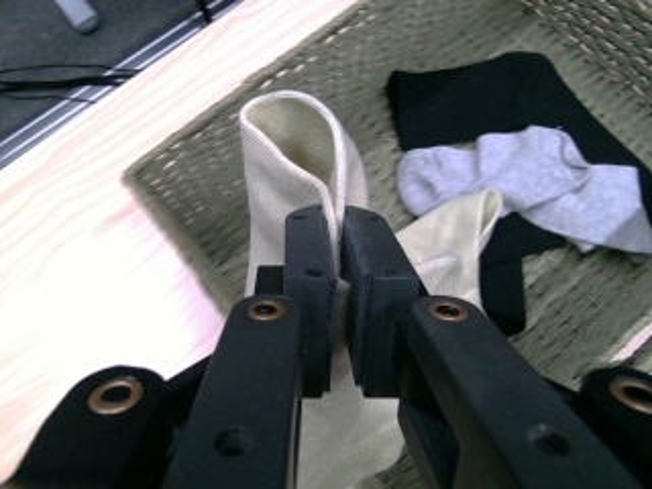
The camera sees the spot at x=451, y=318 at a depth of 3.0 inches.
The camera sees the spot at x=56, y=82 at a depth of 46.3 inches.
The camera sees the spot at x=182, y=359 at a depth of 13.3 inches.
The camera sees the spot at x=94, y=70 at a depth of 46.8 inches.
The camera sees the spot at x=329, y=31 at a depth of 11.2 inches.
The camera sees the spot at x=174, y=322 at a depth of 13.6 inches.
